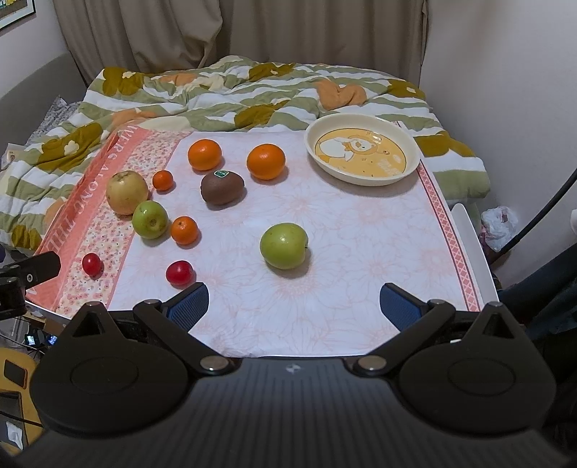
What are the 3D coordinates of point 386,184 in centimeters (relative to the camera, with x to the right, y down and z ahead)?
(14.4, -5.7, 39.5)

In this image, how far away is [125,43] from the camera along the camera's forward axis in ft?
3.590

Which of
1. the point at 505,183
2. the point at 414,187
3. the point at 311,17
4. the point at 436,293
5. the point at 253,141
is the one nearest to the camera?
the point at 436,293

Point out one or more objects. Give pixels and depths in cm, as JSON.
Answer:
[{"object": "small mandarin", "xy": [162, 180], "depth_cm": 39.5}, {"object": "table", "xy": [465, 230], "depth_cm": 32.0}, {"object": "cream plate", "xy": [415, 158], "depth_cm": 41.3}, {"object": "floral cloth", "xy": [361, 223], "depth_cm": 36.3}]

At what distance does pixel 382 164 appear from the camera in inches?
17.14

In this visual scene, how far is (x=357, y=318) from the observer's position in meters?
0.277

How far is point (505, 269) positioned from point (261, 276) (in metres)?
0.863

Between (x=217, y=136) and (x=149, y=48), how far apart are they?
121.0 cm

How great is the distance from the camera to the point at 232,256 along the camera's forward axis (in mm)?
331

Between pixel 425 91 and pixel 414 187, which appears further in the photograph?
pixel 425 91

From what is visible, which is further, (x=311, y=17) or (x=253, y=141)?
(x=311, y=17)

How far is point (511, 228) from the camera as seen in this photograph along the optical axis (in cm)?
65.0

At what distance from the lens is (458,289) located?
0.286 metres

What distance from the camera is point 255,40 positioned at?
126.7cm

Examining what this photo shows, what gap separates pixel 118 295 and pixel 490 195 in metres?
1.103

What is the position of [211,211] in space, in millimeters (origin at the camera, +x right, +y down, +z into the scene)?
(-117, -15, 381)

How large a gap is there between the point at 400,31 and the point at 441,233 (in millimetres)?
1413

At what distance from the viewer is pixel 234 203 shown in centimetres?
38.8
